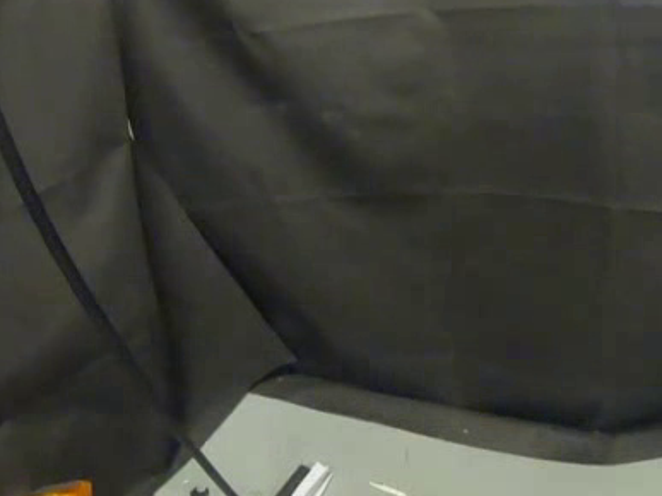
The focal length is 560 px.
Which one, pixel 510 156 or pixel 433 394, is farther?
pixel 433 394

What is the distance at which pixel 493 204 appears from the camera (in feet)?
2.51

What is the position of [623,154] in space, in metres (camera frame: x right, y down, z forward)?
(0.376, -0.158, 0.652)

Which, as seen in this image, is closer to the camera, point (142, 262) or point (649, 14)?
point (649, 14)

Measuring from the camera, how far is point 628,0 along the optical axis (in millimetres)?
557

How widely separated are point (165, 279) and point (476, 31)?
72.7cm

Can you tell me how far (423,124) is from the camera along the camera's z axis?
754 mm

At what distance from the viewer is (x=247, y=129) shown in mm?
881

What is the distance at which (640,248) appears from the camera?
699 mm

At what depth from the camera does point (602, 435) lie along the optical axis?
2.686 feet

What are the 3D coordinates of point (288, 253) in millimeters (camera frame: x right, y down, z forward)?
(-76, 10, 969)

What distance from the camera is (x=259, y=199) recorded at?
37.00 inches

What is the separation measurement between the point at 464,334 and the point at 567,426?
27.4 cm

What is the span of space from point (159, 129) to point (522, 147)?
0.62 metres

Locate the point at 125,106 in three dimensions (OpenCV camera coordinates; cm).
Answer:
(-38.2, -30.3, 93.1)

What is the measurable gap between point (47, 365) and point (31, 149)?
387 millimetres

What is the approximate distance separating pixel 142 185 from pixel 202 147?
5.52 inches

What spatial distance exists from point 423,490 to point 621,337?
43.5 centimetres

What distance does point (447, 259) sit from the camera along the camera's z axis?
83.8 cm

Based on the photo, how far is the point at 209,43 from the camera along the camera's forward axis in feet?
2.72
